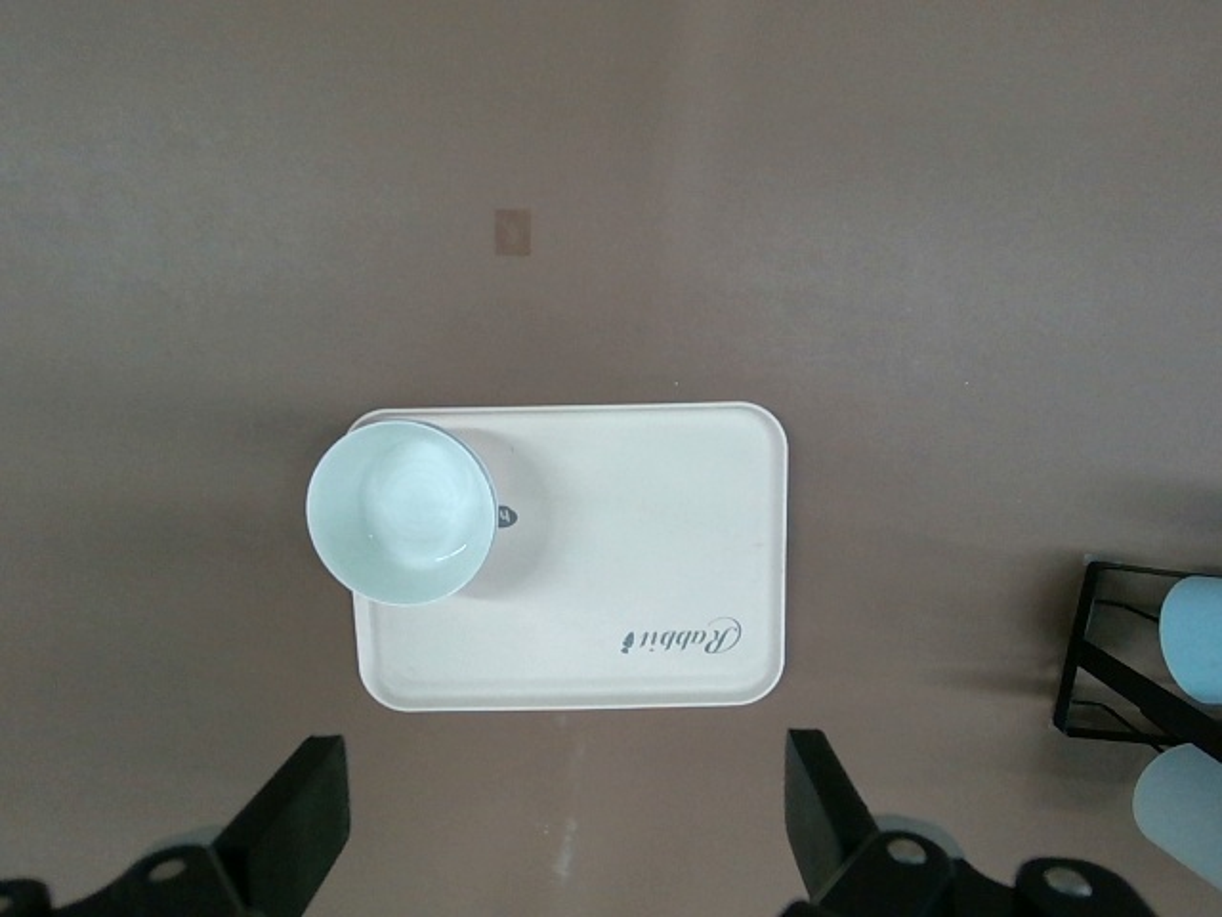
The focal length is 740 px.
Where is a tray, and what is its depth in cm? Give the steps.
Pixel: (631, 583)
Endpoints: (567, 408), (573, 708)
Size in pixels = sqrt((573 - 567)^2 + (708 - 408)^2) = 300 px
Real size: about 21.9 cm
Depth = focal length * real size / size in pixels = 740 * 21.9 / 300 = 54.0 cm
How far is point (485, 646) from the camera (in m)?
0.536
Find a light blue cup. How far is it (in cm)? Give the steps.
Pixel: (401, 501)
Endpoints: (315, 469), (486, 555)
Size in pixels = sqrt((486 - 315)^2 + (555 - 469)^2) = 191 px
Real size: about 11.8 cm
Depth = focal length * real size / size in pixels = 740 * 11.8 / 191 = 45.7 cm
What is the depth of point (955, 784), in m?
0.554
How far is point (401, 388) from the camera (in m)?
0.509
